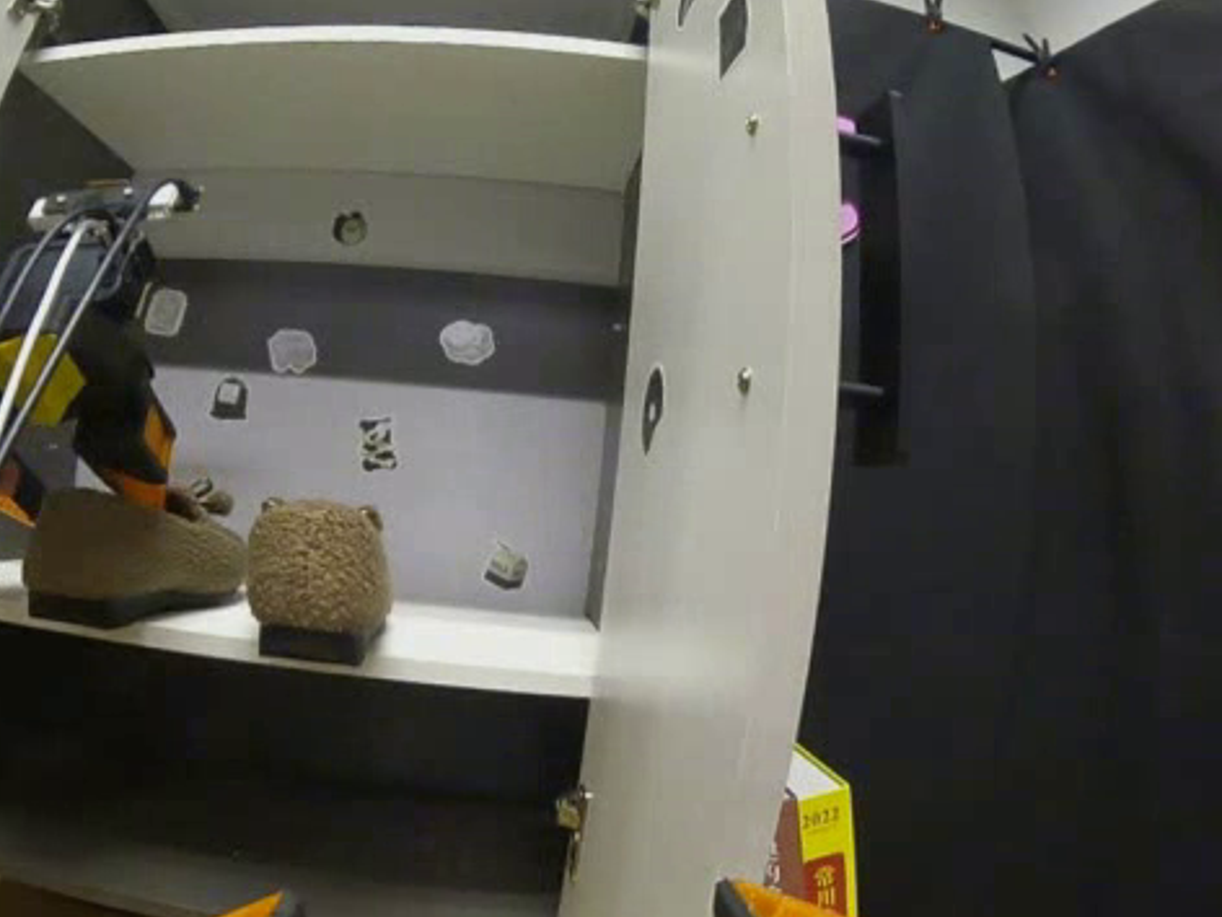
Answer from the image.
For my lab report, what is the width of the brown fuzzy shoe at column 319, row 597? It's about 7.0 centimeters across.
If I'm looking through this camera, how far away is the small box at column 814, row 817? The depth is 43.4 centimeters.
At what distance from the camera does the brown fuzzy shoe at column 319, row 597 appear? The depth is 40.0 centimeters.
